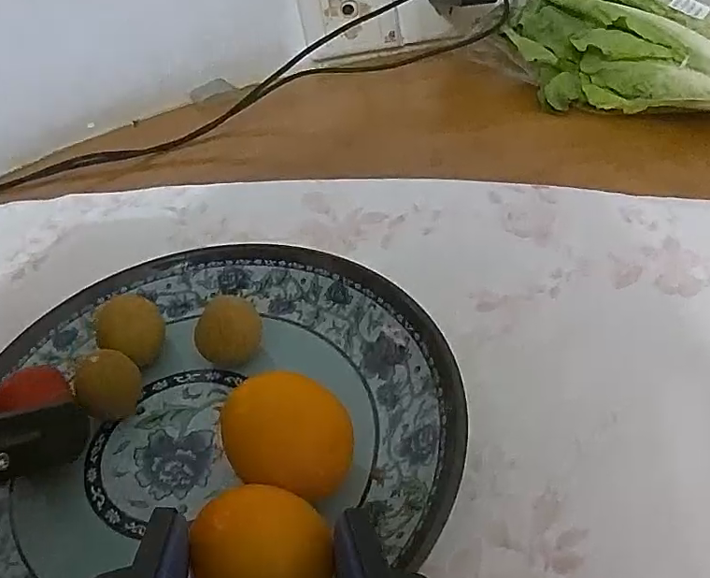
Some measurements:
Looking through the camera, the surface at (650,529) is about 13.4 centimeters away.
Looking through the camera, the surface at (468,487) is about 15.4 centimeters away.
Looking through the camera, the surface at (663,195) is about 27.9 centimeters away.
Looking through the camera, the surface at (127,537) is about 14.3 centimeters away.
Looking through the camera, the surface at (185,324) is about 21.4 centimeters away.
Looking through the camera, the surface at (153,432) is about 17.5 centimeters away.
